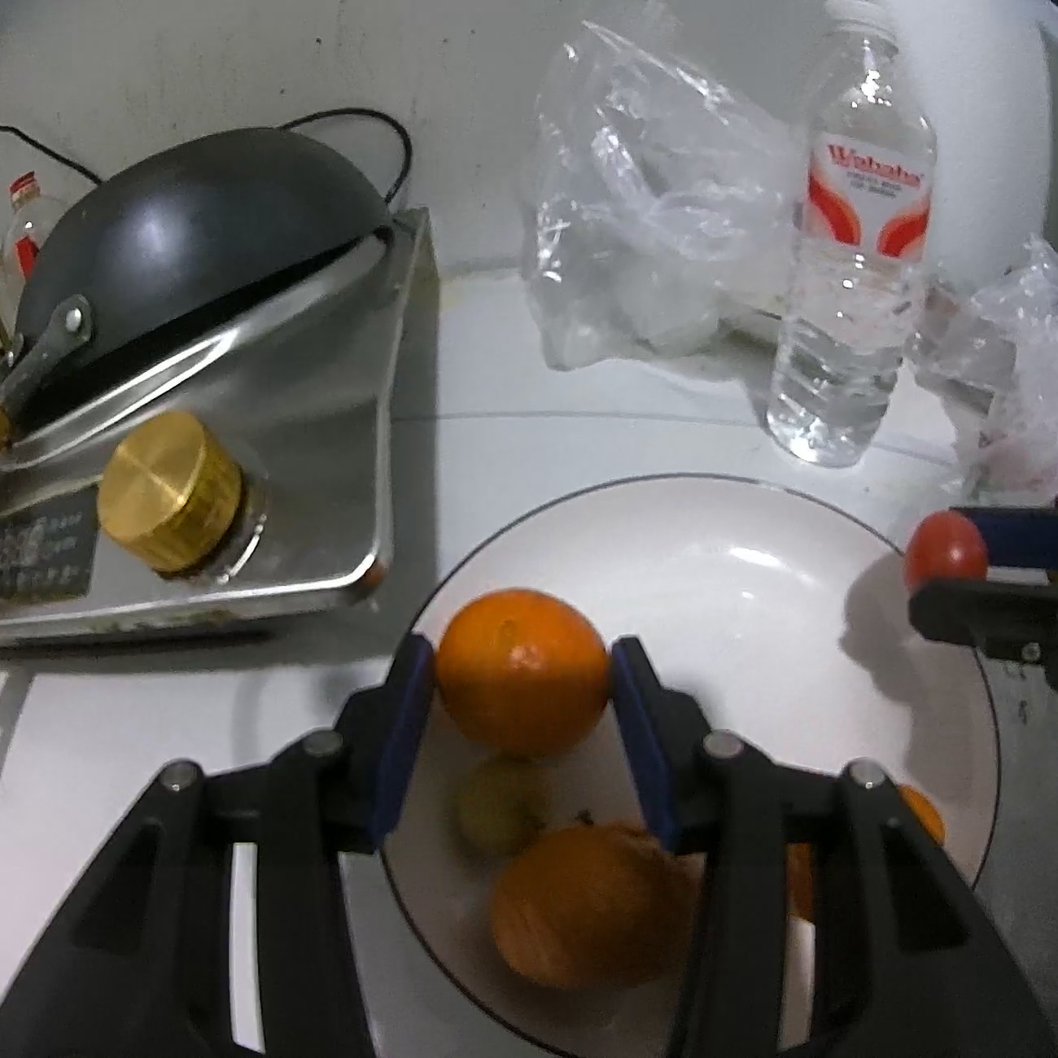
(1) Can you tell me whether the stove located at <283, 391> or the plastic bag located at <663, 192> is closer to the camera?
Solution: the stove
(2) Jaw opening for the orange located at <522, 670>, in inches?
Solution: 1.6 inches
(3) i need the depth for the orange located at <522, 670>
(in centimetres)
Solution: 10.5 centimetres
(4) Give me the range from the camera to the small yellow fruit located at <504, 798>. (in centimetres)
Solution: 10.3 centimetres
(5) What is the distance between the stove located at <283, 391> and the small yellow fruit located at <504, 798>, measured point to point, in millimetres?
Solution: 138 millimetres
